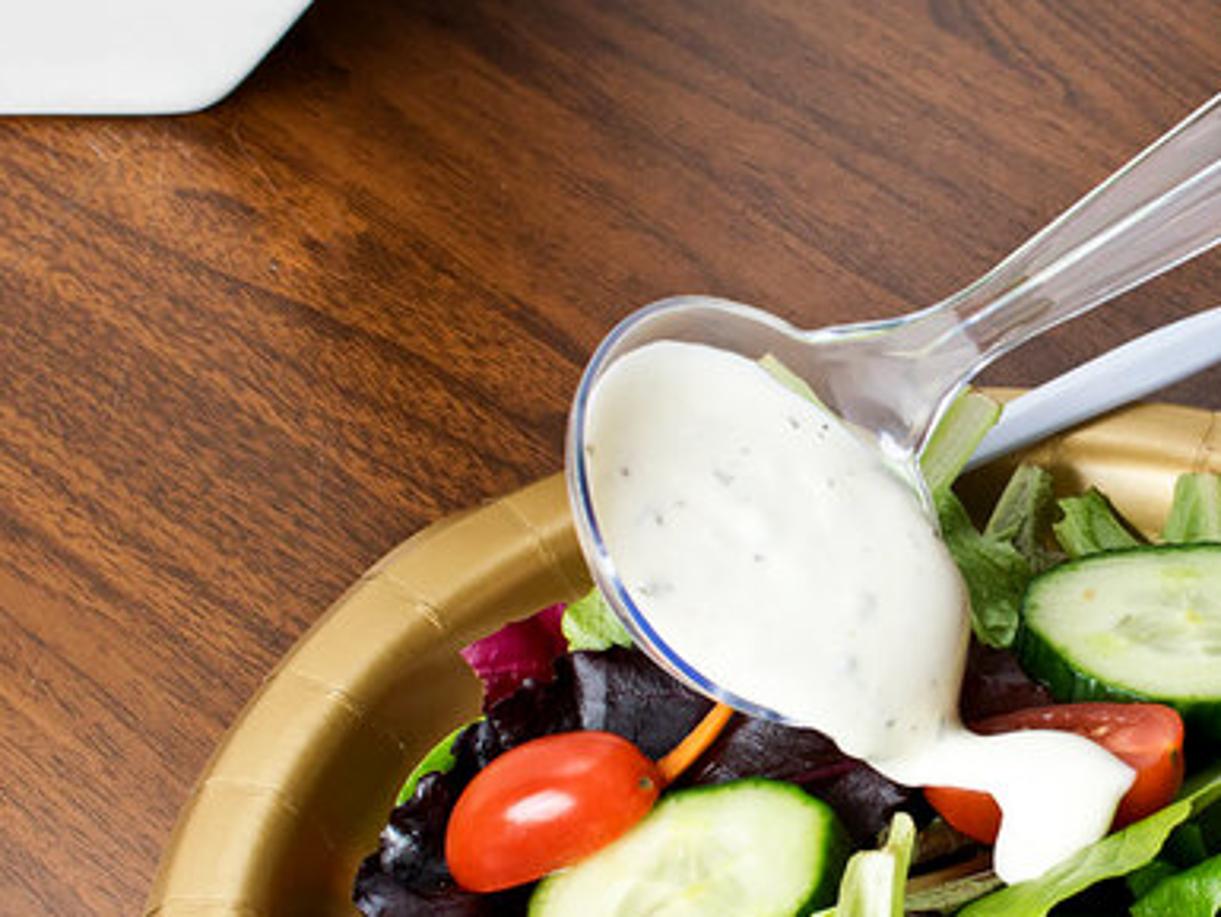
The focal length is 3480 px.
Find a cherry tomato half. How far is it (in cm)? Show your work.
Pixel: (1098, 725)
Endpoints: (930, 794), (1184, 734)
Span in the image = √((1184 - 930)² + (794 - 734)²) = 261 px
Actual span ≈ 3.5 cm
Depth = focal length · actual span / span in the image = 3480 · 3.5 / 261 = 46.7 cm
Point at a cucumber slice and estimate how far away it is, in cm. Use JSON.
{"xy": [1187, 633], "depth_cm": 47.7}
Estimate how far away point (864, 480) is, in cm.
46.4
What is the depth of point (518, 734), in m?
0.47
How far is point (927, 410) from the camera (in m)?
0.48
